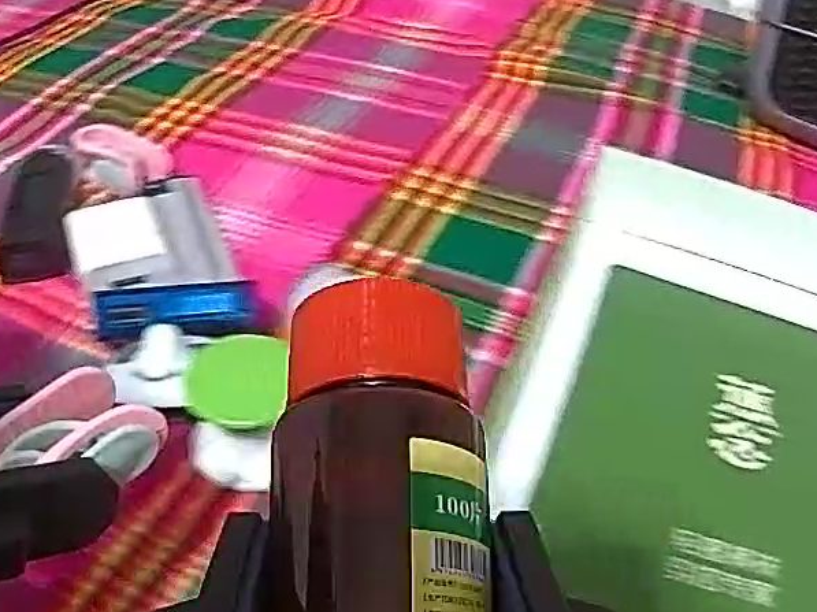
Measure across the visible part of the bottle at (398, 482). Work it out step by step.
Actual size ≈ 2.9 cm
Opposite edges: (269, 486), (484, 481)
Size in the image = √((484 - 269)² + (486 - 481)²) = 215 px
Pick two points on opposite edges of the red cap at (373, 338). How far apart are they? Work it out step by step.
Actual size ≈ 2.5 cm
Opposite edges: (289, 339), (462, 338)
Size in the image = √((462 - 289)² + (339 - 338)²) = 173 px
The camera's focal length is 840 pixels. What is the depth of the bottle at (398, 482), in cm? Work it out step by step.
Depth = focal length · actual size / size in the image = 840 · 2.9 / 215 = 11.3 cm
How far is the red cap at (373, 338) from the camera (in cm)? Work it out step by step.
Depth = focal length · actual size / size in the image = 840 · 2.5 / 173 = 12.1 cm
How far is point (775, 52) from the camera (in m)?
0.38
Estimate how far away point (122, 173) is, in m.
0.33
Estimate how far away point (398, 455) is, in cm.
10.6
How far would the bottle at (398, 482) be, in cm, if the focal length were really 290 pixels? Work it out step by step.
Depth = focal length · actual size / size in the image = 290 · 2.9 / 215 = 3.9 cm
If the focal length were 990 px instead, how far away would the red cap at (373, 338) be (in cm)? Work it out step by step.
Depth = focal length · actual size / size in the image = 990 · 2.5 / 173 = 14.3 cm
